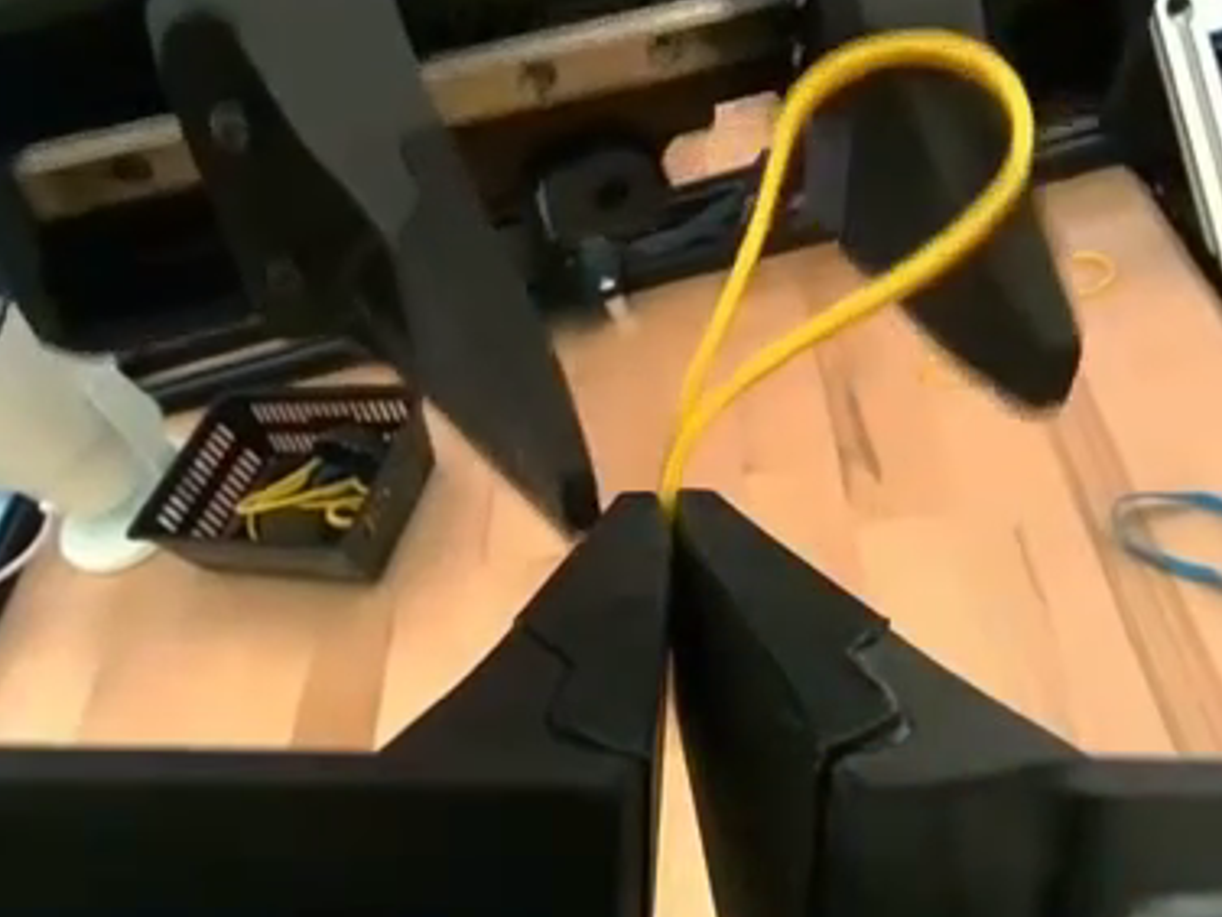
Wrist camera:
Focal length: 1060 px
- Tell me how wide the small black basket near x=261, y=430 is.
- about 16.0 centimetres
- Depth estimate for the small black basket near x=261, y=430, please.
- about 66.1 centimetres
